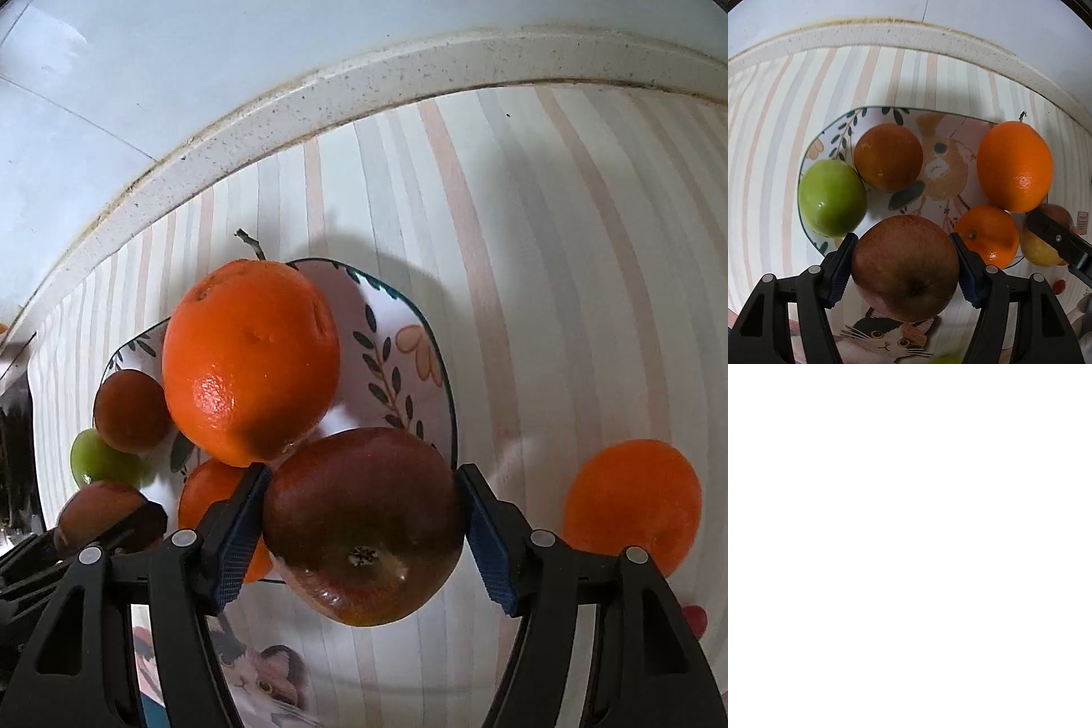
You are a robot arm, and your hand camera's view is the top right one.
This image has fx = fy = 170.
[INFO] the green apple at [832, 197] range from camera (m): 0.104
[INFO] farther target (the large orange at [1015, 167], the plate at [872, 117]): plate
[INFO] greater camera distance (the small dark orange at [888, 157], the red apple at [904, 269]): small dark orange
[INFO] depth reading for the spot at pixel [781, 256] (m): 0.143
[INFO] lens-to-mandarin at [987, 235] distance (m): 0.108
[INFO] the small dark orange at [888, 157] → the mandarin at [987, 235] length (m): 0.088
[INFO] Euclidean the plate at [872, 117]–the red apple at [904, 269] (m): 0.130
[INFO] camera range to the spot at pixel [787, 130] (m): 0.159
